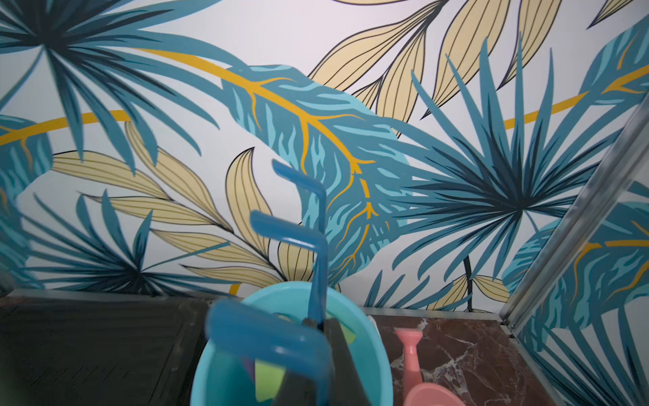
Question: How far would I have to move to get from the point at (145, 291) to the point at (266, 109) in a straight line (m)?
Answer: Close to 0.494 metres.

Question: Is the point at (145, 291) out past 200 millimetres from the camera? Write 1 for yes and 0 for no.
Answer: 1

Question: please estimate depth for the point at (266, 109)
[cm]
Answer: Approximately 36.6 centimetres.

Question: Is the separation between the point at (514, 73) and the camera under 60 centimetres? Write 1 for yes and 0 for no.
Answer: 1

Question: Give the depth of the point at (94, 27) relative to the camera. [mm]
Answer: Looks like 314 millimetres.

